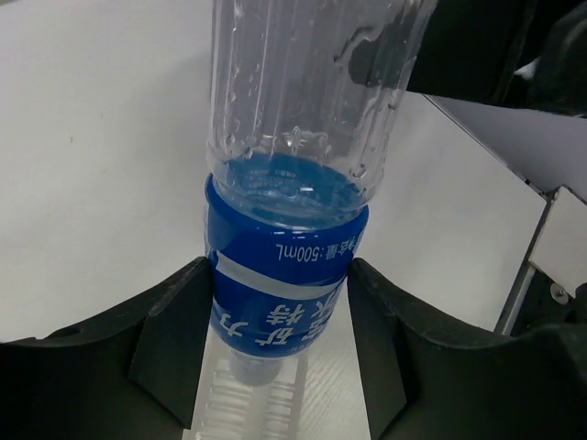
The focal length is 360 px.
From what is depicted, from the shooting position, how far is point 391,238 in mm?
449

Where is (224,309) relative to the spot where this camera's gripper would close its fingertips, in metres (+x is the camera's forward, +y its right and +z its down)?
(-0.007, -0.023, 0.017)

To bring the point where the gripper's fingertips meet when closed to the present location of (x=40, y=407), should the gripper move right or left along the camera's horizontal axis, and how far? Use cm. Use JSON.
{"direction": "left", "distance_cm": 3.1}

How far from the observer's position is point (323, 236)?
12.2cm

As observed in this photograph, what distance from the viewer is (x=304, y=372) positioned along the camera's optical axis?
349mm

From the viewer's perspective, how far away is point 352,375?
1.190ft

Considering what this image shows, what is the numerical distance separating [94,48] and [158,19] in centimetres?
10.0

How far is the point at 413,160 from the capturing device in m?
0.52

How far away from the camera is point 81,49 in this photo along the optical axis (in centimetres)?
42.5

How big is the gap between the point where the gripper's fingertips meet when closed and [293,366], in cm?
23.3

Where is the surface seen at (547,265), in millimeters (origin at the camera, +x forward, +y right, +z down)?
(511, 361, 58)

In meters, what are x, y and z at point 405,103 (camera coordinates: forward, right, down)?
(0.571, 0.176, -0.195)

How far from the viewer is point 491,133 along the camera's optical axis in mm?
614

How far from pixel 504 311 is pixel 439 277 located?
0.325 ft

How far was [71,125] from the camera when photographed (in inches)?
14.99

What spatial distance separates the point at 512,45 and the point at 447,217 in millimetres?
370

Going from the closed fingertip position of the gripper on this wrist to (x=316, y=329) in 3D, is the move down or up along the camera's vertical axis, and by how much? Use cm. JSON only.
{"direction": "down", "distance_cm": 2.7}

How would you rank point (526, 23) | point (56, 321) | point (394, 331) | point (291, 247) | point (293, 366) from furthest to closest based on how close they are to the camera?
point (293, 366) > point (56, 321) > point (526, 23) > point (291, 247) > point (394, 331)

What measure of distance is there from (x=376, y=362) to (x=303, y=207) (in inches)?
2.14

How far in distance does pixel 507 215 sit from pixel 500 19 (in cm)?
45.9

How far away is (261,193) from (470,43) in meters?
0.11

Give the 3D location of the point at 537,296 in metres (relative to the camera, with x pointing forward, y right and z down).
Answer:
(0.478, 0.324, 0.096)

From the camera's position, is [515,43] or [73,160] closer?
[515,43]

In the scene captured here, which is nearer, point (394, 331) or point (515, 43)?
point (394, 331)

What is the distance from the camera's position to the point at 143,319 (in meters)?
0.08

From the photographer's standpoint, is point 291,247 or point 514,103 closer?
point 291,247

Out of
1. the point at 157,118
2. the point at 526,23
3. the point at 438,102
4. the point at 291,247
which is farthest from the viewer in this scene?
the point at 438,102
